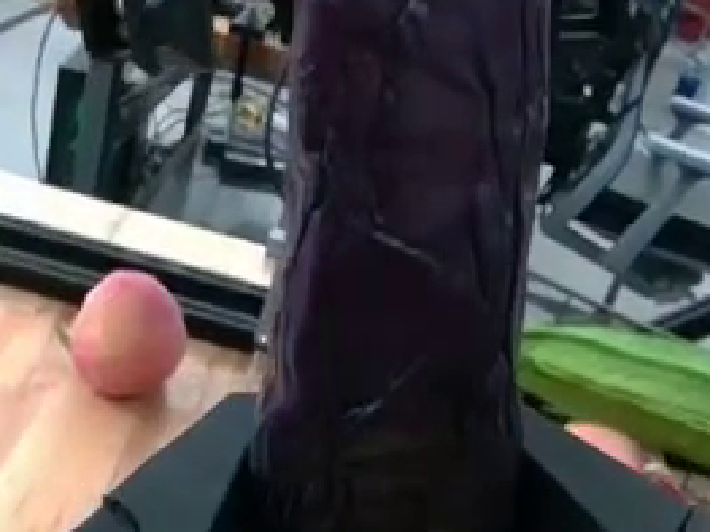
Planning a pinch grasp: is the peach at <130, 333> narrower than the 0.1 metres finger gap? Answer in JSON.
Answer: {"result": true}
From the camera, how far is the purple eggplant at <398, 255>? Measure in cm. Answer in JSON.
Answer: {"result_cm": 8.1}
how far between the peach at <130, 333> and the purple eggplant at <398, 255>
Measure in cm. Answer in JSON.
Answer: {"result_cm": 48.7}
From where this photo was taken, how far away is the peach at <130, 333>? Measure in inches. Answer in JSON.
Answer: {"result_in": 21.7}
